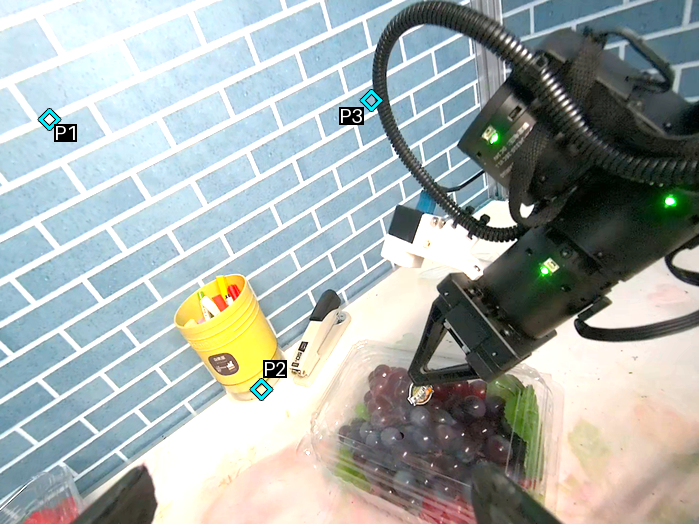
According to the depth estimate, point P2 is 46 centimetres from the camera.
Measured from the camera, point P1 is 35 centimetres away.
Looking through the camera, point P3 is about 58 centimetres away.
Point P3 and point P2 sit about 48 centimetres from each other.
